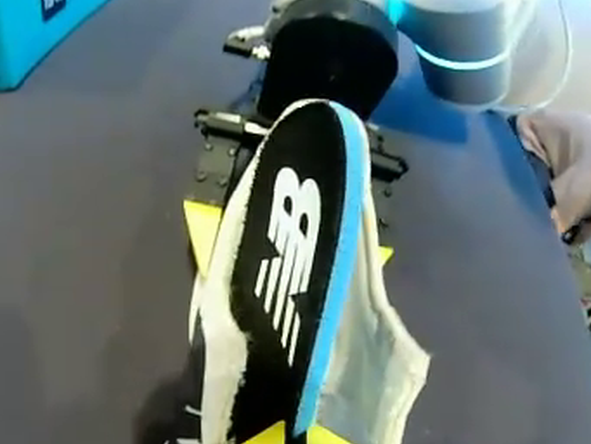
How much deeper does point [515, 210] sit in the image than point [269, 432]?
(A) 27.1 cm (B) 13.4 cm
A

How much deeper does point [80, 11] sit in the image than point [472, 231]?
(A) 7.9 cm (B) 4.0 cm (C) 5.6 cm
C

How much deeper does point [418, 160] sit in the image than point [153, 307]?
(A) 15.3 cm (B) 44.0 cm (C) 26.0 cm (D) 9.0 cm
A

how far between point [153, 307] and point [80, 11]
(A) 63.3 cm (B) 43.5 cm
B

